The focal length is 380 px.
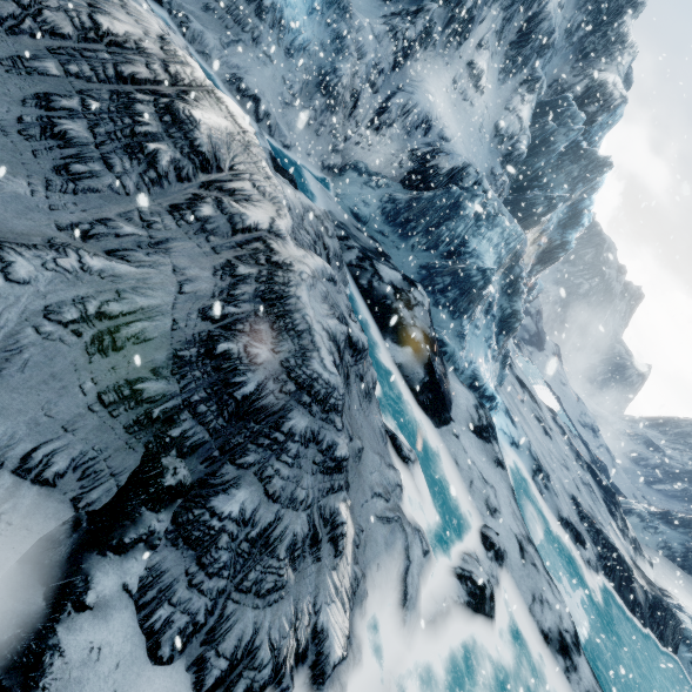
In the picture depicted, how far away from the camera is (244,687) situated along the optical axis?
326 centimetres

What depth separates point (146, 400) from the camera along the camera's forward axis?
3510mm

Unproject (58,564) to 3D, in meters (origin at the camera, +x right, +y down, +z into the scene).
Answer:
(-2.13, 1.62, 2.82)

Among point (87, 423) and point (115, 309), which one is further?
point (115, 309)

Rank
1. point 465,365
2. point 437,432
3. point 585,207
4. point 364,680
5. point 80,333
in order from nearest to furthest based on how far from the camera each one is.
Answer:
point 80,333, point 364,680, point 437,432, point 465,365, point 585,207

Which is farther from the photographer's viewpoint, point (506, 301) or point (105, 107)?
point (506, 301)

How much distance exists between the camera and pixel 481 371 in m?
15.7

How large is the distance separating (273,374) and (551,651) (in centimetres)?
971

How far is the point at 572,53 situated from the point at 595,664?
41.4 meters

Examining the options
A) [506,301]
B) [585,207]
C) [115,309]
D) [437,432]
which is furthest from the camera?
[585,207]

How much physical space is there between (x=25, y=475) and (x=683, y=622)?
110 feet

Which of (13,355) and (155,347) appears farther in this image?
(155,347)

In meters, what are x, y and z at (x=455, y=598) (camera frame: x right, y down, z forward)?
(1.95, 4.50, 6.70)

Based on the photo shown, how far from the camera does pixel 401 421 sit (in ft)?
31.1

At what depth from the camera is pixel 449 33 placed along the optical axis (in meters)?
21.7

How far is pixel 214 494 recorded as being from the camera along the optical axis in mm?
3523

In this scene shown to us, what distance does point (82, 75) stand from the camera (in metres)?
5.05

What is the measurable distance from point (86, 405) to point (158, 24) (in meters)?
6.90

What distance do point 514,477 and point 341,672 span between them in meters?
12.3

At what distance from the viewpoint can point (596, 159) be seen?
29721 millimetres

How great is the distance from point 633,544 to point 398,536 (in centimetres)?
3248

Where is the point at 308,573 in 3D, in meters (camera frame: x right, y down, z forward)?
(-0.40, 2.47, 4.10)

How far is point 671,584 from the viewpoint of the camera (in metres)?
29.2
